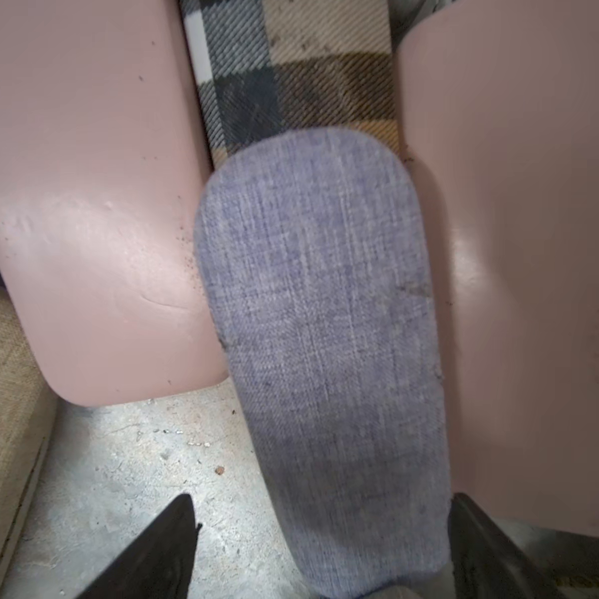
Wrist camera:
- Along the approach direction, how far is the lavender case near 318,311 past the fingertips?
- 1.4 centimetres
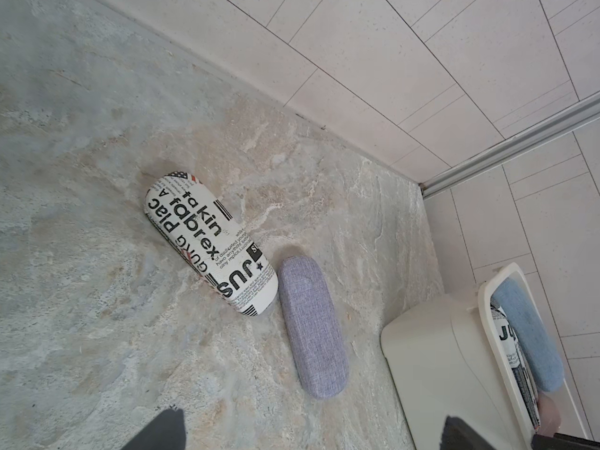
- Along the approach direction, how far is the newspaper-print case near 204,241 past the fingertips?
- 20.5 centimetres
